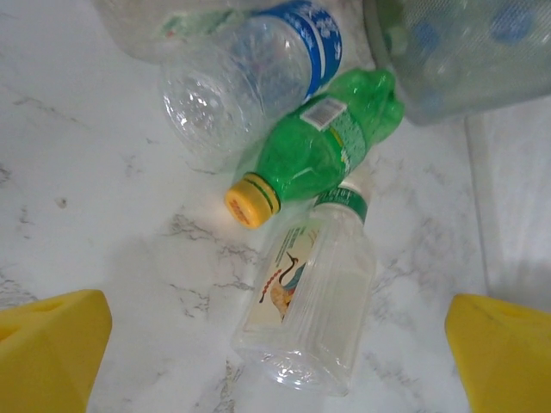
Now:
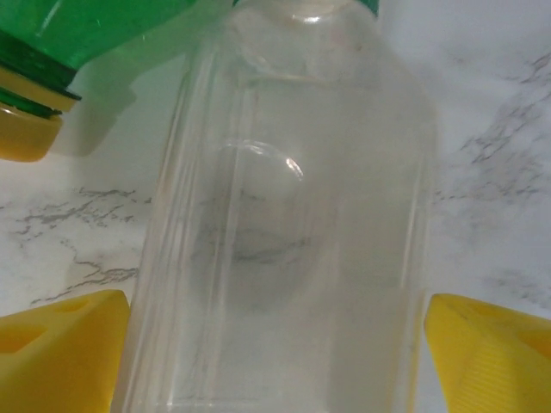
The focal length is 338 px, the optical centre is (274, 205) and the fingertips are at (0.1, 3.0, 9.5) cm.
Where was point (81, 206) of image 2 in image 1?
[242, 250]
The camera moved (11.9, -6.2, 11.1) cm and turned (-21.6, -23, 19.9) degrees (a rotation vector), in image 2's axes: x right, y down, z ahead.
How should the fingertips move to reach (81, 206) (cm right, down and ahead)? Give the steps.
Match in image 1: (242, 250)
Lens distortion: small
With the camera's turn undone = (242, 250) rotated by (21.6, 23, -19.9) degrees = (376, 104)
Disparity in x = 376 - 81 = 295 px
Pixels from centre = 376 - 274 = 102 px
Depth = (focal length * move right - pixels from centre * move ahead) / disparity = (338 * 11.9 - 102 * 11.1) / 295 = (4022.2 - 1132.2) / 295 = 2890 / 295 = 9.8 cm
Right of the camera = (x - centre x) * depth / focal length = (81 - 274) * 9.8 / 338 = -5.6 cm
Down from the camera = (y - centre y) * depth / focal length = (206 - 205) * 9.8 / 338 = 0.0 cm
Offset = (right, down, depth) - fingertips = (-5.6, 0.0, 9.8) - (0.1, 3.0, 9.5) = (-5.7, -3.0, 0.3) cm
Would closing now pinch that exact spot? no
